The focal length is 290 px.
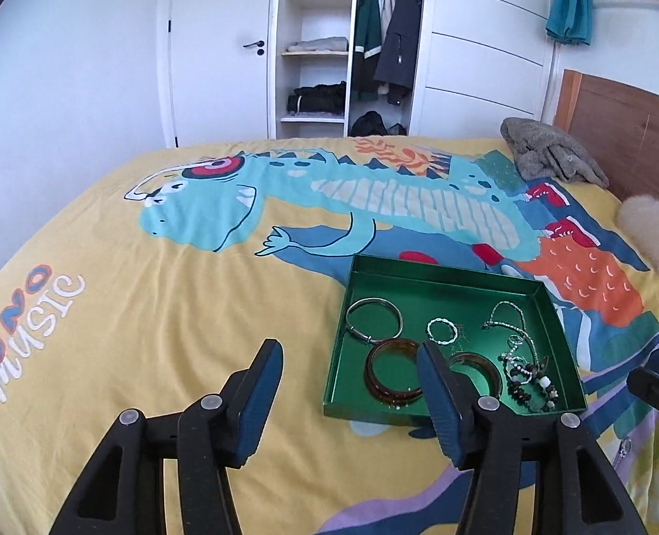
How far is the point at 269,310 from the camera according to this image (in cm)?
36.0

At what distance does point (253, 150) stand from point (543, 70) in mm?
1488

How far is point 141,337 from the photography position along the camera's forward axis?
0.314m

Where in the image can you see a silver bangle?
(374,320)

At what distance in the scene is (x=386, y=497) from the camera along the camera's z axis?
19.6cm

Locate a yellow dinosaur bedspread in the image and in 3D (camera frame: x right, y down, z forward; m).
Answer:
(153, 277), at (-0.274, 0.015, 0.395)

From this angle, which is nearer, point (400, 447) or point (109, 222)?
point (400, 447)

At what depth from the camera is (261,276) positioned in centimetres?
40.6

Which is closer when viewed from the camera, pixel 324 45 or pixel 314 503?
pixel 314 503

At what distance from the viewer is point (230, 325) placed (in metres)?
0.339

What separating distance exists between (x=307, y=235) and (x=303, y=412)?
0.296 m

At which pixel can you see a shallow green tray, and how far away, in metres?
(443, 273), 0.389 metres

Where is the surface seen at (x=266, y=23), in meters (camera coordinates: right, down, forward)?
(-0.452, -1.618, 1.414)

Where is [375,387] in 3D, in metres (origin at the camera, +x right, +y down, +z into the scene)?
(0.045, 0.120, 0.273)

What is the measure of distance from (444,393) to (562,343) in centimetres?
34.6

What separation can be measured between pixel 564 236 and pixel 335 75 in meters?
1.678

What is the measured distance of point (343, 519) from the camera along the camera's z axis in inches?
7.14

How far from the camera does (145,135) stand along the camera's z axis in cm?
177.0

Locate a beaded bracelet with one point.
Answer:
(531,384)

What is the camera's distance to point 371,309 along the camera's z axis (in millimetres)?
364

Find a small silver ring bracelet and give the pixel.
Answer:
(442,329)

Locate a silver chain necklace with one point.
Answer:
[509, 320]

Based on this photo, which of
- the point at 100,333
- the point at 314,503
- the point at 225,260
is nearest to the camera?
the point at 314,503
